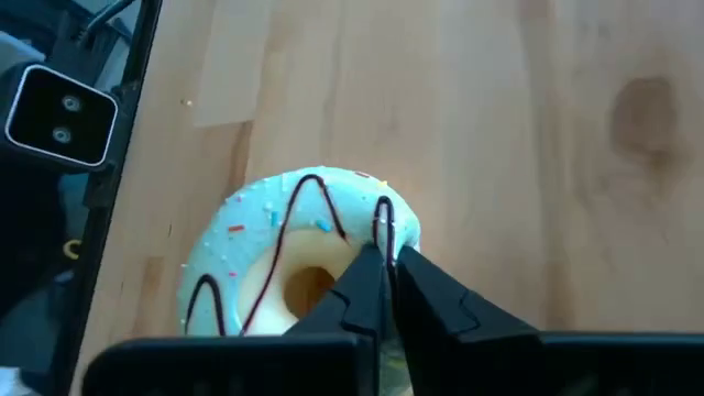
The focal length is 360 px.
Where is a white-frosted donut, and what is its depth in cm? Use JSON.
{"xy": [297, 221], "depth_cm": 11.6}
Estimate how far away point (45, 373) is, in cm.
19.3
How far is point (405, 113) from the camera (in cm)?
15.0
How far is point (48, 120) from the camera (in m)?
0.179
